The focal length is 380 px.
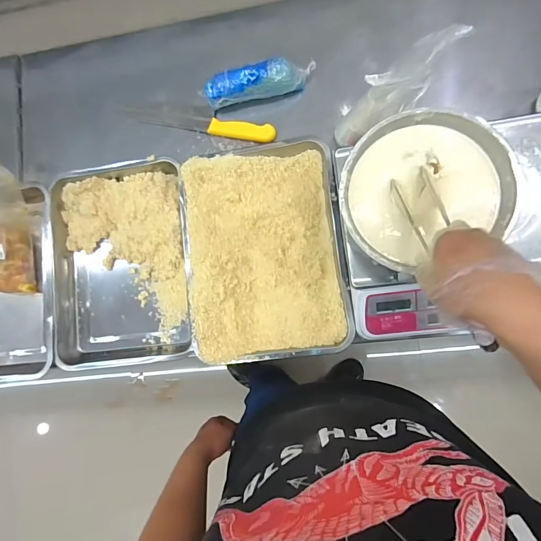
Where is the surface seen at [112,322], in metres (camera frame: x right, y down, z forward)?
(-0.316, 0.105, 0.751)

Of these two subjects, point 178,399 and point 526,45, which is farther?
point 178,399

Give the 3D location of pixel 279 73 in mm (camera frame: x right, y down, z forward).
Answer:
(16, -361, 687)

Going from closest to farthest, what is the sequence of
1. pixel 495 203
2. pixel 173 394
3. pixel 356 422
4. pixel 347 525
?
pixel 347 525
pixel 356 422
pixel 495 203
pixel 173 394

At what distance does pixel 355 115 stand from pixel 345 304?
30.9 cm

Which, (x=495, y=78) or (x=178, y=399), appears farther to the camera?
(x=178, y=399)

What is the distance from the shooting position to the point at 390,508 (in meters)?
0.255

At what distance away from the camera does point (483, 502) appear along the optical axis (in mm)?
238

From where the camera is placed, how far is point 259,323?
0.690 meters

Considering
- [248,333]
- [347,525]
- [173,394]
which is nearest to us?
[347,525]

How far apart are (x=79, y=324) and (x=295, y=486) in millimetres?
594

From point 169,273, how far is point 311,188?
0.318m

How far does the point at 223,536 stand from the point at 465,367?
50.71 inches

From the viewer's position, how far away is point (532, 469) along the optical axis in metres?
1.202

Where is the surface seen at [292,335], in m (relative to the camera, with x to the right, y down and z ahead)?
(0.039, 0.115, 0.661)

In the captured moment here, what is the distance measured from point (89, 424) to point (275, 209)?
69.93 inches

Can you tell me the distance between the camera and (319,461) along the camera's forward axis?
34.7 centimetres

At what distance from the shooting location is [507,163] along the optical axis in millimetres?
505

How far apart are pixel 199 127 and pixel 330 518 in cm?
70.3

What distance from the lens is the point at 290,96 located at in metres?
0.749

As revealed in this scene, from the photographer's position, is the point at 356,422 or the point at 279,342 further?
the point at 279,342

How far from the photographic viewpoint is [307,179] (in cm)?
70.1

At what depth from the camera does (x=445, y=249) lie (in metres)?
0.388
